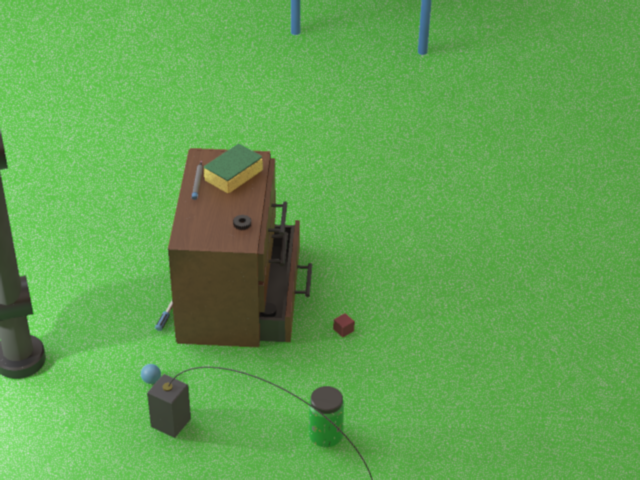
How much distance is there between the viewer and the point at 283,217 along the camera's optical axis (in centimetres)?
282.9

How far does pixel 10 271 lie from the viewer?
2572 mm

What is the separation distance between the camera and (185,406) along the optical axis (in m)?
2.654

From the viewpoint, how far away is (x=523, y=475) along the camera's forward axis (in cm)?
260.4

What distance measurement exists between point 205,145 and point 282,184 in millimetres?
259

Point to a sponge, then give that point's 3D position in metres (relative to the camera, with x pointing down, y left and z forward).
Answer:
[233, 168], at (-0.155, 0.188, 2.822)

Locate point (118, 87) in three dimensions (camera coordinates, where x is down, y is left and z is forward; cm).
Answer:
(-42.2, 55.7, 359.9)

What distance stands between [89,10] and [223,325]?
4.819ft

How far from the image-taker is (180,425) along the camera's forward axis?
2.664 meters

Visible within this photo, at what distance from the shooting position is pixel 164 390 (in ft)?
8.575

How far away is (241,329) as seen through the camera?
2824 millimetres

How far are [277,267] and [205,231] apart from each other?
355mm

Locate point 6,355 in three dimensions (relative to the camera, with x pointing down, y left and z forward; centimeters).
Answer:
(24.6, 66.7, 276.8)

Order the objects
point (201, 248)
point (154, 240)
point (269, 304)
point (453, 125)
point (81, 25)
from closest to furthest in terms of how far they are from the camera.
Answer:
1. point (201, 248)
2. point (269, 304)
3. point (154, 240)
4. point (453, 125)
5. point (81, 25)

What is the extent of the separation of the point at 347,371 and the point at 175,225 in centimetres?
48.6

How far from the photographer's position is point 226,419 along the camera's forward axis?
270.3 cm

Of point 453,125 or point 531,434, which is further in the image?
point 453,125

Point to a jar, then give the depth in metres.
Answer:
(332, 410), 2.576 metres
